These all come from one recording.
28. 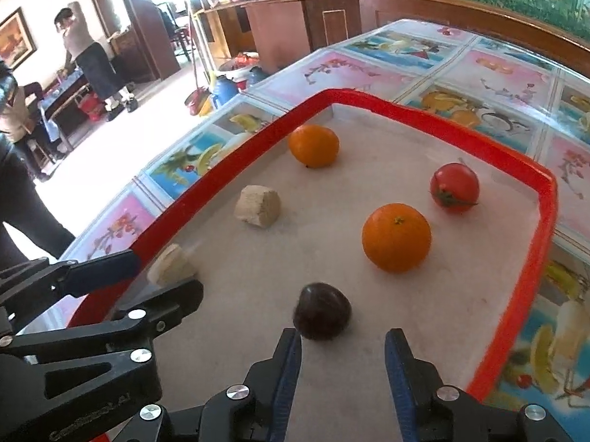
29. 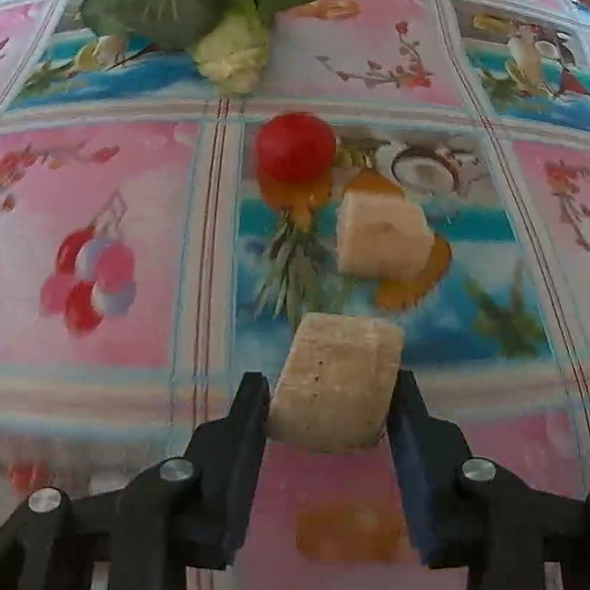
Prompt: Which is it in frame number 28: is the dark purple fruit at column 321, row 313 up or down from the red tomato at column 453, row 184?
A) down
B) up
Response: A)

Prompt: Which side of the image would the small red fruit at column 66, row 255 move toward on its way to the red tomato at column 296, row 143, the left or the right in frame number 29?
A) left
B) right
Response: B)

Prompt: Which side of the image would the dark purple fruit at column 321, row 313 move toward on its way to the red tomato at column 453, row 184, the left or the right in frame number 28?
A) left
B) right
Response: B)

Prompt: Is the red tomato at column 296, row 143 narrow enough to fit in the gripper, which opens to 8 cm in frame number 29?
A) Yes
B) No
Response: A)

